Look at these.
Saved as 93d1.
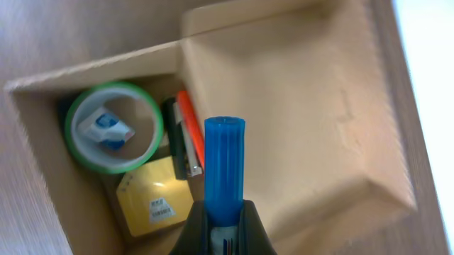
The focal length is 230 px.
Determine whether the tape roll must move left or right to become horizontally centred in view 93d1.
Right
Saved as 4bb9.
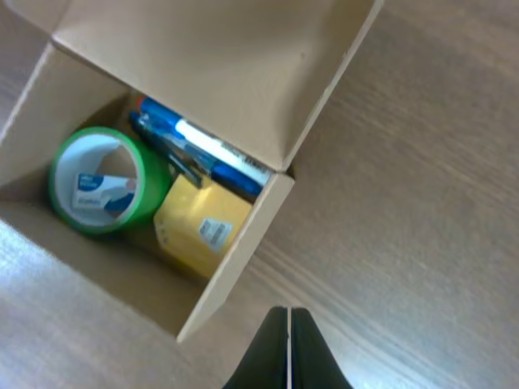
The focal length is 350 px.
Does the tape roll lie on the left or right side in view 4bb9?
Left
